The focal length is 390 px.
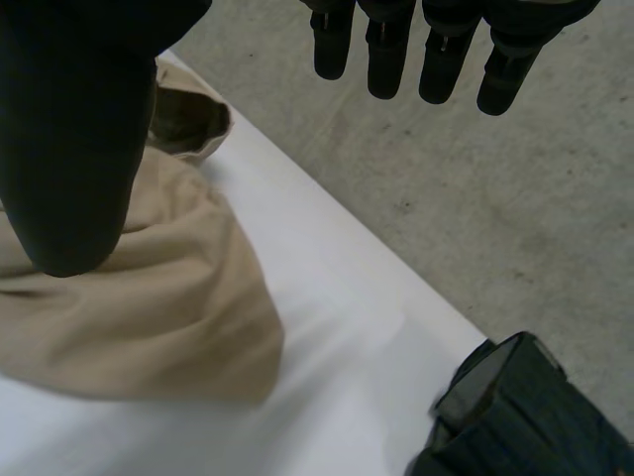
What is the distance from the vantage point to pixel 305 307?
0.369 meters

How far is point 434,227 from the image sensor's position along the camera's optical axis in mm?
640

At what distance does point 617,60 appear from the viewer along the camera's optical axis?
50.7 centimetres

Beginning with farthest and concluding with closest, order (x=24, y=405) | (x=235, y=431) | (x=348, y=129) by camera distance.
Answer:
(x=348, y=129), (x=235, y=431), (x=24, y=405)

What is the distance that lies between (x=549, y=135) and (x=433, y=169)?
166mm

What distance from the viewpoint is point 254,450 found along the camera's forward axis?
0.736 ft

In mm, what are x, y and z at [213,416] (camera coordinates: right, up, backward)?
(-58, -106, -226)

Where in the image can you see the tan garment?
(130,317)

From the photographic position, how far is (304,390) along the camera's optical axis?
286 mm

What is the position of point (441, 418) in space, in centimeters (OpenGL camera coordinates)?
(11.1, -16.0, -33.7)

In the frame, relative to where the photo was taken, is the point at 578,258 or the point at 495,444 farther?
the point at 578,258

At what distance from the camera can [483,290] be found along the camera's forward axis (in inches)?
24.27

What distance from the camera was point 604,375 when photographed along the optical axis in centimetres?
55.6

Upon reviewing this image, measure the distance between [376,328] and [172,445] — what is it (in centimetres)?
26.1

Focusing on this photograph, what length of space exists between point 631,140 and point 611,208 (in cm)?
9.2

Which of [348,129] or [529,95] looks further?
[348,129]

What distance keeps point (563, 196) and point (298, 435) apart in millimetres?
509

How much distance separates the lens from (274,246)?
1.394ft
